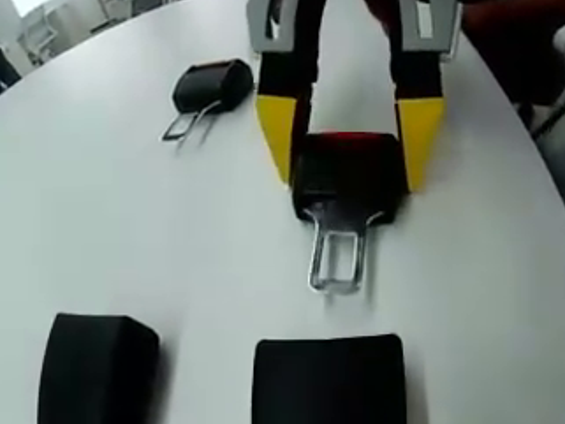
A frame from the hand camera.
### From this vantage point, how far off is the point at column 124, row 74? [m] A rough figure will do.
0.38 meters.

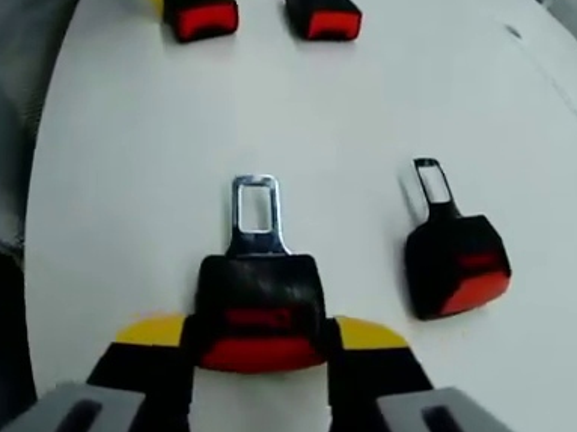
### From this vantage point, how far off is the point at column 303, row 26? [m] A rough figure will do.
0.22 meters.

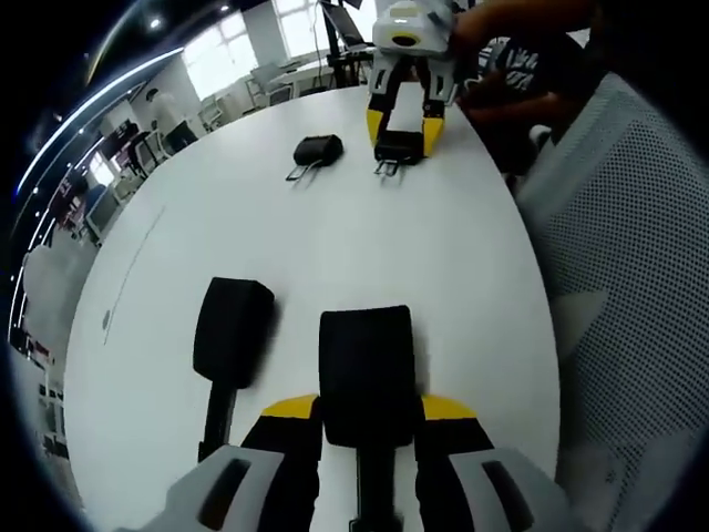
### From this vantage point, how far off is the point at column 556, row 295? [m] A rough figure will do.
0.15 meters.

